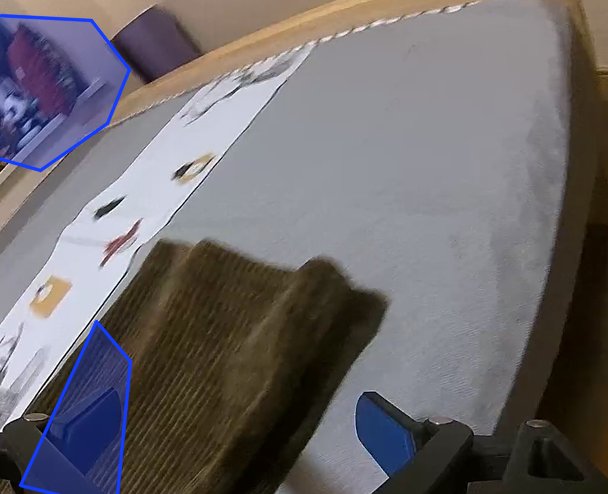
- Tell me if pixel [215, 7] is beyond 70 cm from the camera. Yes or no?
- yes
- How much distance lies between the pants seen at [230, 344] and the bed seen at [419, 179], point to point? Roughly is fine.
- The distance is about 19 cm.
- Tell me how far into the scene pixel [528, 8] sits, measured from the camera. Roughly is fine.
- That's 45 cm.
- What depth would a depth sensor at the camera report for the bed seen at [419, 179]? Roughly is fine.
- Depth: 33 cm.
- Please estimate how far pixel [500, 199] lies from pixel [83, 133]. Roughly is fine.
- It comes to 155 cm.
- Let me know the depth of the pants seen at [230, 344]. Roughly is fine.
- Roughly 29 cm.
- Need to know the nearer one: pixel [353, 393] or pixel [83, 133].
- Pretty sure it's pixel [353, 393].
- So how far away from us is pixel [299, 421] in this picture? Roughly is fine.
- It's about 23 cm away.
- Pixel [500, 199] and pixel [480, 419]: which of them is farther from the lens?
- Farther: pixel [500, 199]
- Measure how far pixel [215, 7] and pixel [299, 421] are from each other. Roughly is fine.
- Straight line: 137 cm.
